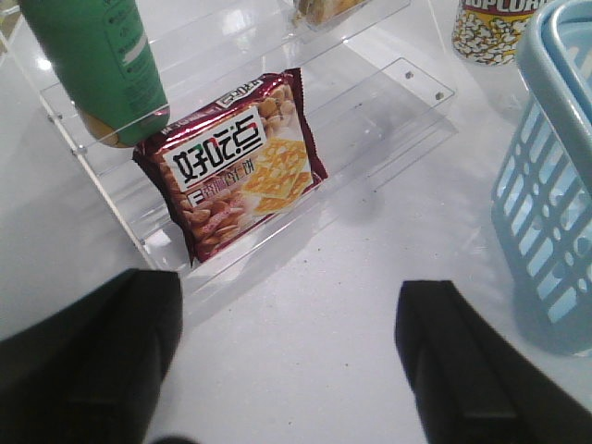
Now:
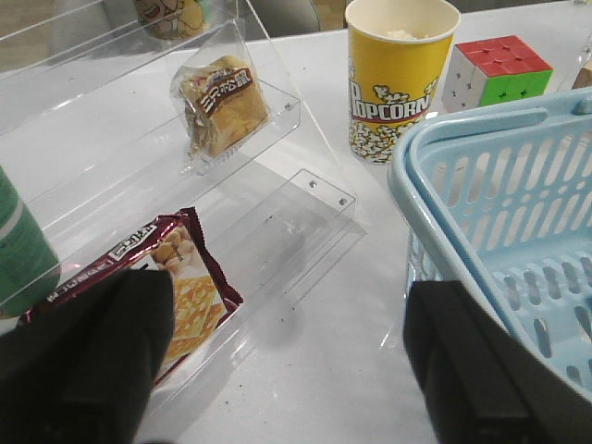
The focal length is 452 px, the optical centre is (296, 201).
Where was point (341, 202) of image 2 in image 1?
[438, 96]
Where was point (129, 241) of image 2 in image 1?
[235, 93]
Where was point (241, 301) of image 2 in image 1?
[326, 176]
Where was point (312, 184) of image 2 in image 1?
[408, 75]
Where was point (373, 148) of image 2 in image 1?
[479, 45]
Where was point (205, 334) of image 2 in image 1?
[291, 198]
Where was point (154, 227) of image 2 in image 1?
[260, 81]
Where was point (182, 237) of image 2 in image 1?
[286, 96]
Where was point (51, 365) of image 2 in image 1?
on the gripper
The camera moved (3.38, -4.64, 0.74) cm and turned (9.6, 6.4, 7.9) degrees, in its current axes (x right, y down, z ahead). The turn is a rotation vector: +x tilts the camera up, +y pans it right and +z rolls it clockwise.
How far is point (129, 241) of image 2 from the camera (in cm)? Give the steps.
Match in image 1: (235, 93)
Lens distortion: small
With the camera's turn undone = (235, 93) rotated by (-9.6, -6.4, -7.9) degrees = (176, 182)
Shift in y = 182 - 241 = -59 px
Pixels from centre = 182 - 201 = -19 px
Depth = (focal length * move down - pixels from centre * move ahead) / shift = (452 * (-4.64) - (-19) * 0.74) / (-59) = (-2097.28 - (-14.06)) / (-59) = -2083.22 / (-59) = 35.3 cm
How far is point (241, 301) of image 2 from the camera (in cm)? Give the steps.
Match in image 1: (326, 176)
Lens distortion: small
With the camera's turn undone = (326, 176) rotated by (-9.6, -6.4, -7.9) degrees = (277, 251)
Shift in y = 251 - 301 = -50 px
Pixels from centre = 251 - 201 = 50 px
Depth = (focal length * move down - pixels from centre * move ahead) / shift = (452 * (-4.64) - 50 * 0.74) / (-50) = (-2097.28 - 37) / (-50) = -2134.28 / (-50) = 42.7 cm
